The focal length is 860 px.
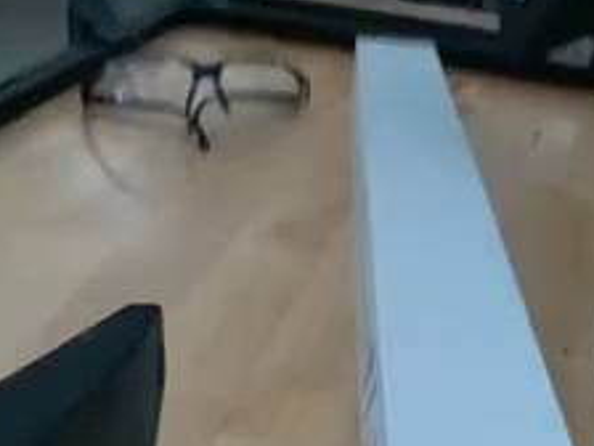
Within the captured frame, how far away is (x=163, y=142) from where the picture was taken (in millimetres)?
499

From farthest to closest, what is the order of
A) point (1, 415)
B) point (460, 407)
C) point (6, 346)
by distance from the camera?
point (6, 346), point (460, 407), point (1, 415)

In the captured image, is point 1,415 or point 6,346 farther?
point 6,346

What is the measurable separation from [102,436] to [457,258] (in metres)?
0.233

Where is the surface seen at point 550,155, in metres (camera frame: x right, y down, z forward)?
(0.157, -0.042, 0.527)

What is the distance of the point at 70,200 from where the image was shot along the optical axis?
43.1cm

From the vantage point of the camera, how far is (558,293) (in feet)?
1.266

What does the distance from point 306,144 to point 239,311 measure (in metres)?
0.183

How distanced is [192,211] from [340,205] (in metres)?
0.077

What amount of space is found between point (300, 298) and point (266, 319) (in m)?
0.022

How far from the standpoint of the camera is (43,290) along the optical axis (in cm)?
35.8

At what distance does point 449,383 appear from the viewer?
0.791ft

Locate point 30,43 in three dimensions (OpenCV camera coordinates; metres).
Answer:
(-0.895, -0.603, 2.893)

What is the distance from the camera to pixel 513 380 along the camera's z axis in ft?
0.800

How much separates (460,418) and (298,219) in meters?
0.215

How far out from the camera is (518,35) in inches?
14.01

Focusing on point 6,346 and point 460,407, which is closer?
point 460,407

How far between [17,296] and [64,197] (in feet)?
0.285

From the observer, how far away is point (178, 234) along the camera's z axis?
407 millimetres

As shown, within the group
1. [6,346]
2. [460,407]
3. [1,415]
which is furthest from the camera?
[6,346]

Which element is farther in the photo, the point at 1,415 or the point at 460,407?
the point at 460,407

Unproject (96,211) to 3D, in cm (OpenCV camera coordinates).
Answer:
(-9.7, -0.6, 42.2)

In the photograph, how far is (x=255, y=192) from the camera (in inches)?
17.82
